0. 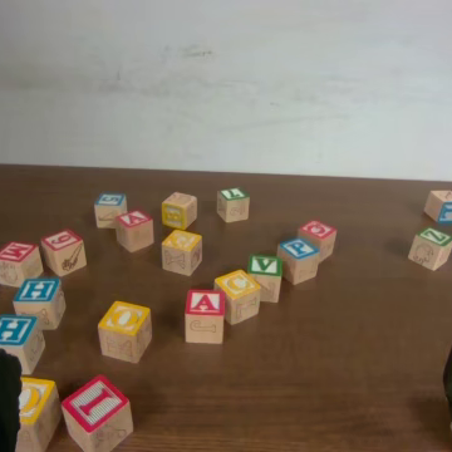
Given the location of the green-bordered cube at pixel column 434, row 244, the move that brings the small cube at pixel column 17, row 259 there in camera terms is 399 millimetres to the right, 11 millimetres up and 50 millimetres forward.
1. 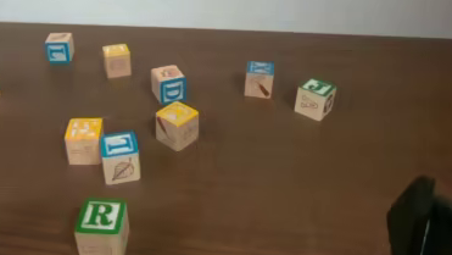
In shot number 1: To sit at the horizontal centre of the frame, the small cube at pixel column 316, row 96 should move left.
